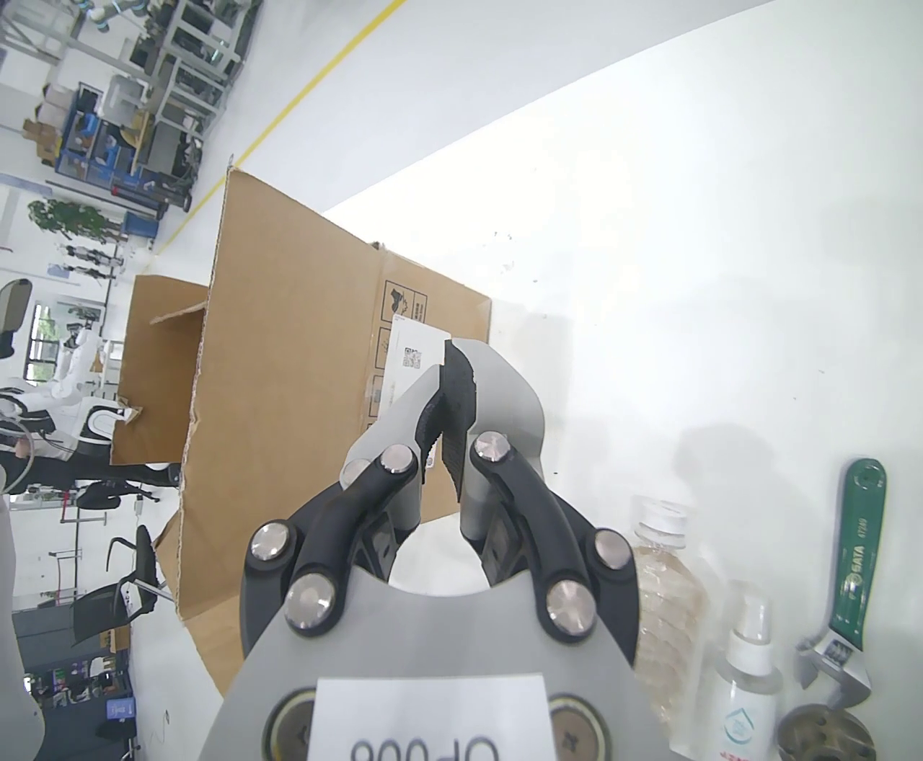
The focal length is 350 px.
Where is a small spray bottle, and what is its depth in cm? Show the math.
Pixel: (748, 678)
Edge pixels: (716, 672), (781, 682)
Size in pixels = √((781 - 716)² + (682 - 672)²) = 66 px
Physical size ≈ 3.8 cm
Depth = focal length × physical size / size in pixels = 350 × 3.8 / 66 = 20.2 cm
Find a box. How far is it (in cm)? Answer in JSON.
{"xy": [288, 346], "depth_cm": 20.2}
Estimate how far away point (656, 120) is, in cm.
29.2
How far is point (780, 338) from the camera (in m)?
0.222
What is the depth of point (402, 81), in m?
1.637
